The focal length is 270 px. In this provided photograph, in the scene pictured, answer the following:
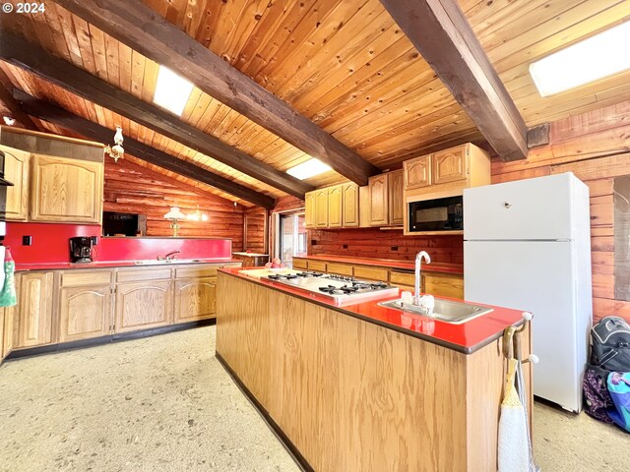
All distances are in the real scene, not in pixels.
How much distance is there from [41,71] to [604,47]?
535cm

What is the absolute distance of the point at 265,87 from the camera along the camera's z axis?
2766 mm

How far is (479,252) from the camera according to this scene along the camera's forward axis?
2.32 metres

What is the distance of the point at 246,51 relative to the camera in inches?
92.7

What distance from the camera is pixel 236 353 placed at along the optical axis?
2352 millimetres

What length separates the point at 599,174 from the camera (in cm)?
230

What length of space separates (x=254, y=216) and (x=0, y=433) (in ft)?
21.1

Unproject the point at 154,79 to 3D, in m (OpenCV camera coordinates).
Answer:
(-1.95, -1.90, 3.22)

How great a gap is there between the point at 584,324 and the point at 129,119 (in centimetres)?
599

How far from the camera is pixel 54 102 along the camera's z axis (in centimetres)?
443

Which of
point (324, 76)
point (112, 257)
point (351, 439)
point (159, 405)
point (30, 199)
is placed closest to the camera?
point (351, 439)

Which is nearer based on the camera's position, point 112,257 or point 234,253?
point 112,257

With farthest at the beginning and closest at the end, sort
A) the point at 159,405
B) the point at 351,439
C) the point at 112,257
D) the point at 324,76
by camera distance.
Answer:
the point at 112,257 → the point at 324,76 → the point at 159,405 → the point at 351,439

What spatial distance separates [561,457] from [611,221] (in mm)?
1905

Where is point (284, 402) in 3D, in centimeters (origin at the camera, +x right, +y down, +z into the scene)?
(-19, 105, 167)

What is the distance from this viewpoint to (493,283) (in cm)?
223

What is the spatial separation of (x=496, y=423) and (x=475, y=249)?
1.61 m

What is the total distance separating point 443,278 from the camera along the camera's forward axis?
9.12ft

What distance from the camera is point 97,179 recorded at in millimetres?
3375

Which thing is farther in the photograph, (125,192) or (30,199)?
(125,192)

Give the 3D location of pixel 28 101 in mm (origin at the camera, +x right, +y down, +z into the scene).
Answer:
(-4554, -2133, 4215)

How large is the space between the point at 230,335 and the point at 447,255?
266 centimetres

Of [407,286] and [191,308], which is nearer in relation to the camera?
[407,286]
